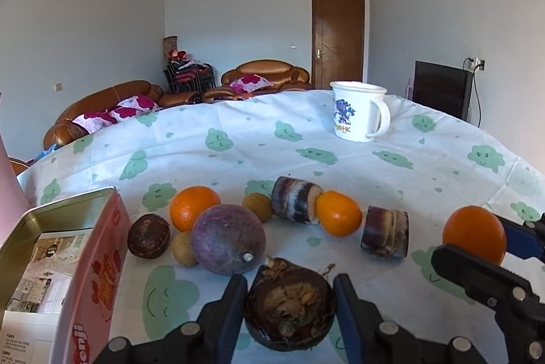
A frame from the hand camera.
Input: Across, is the brown fruit seen at (291, 313) bigger than 1 inch? Write 1 for yes and 0 for no.
Output: 1
Input: Depth estimate for the brown fruit seen at (291, 313), please. Use inches.
Output: 3.8
